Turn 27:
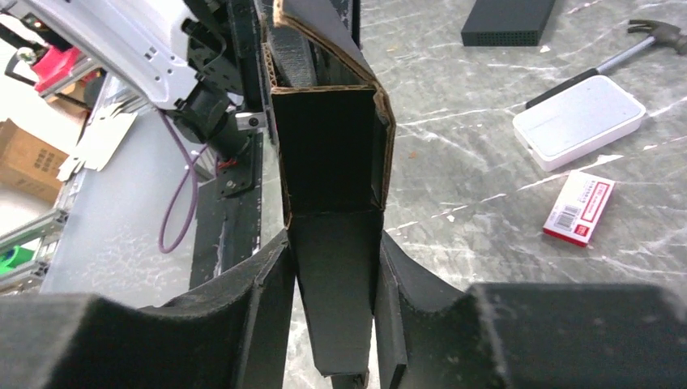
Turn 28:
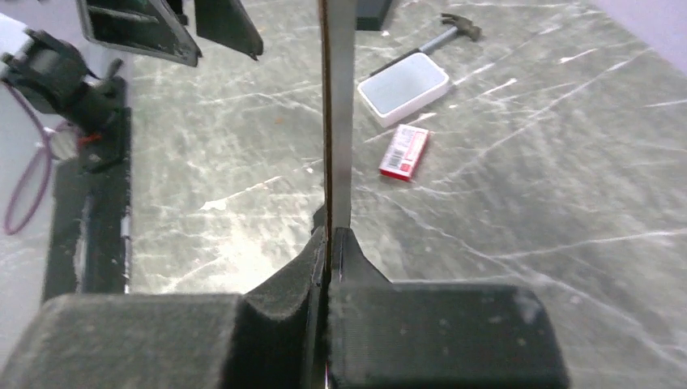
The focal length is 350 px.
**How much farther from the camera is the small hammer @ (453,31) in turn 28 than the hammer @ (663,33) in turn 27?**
12.8 cm

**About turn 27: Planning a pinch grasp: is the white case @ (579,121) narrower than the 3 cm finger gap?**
no

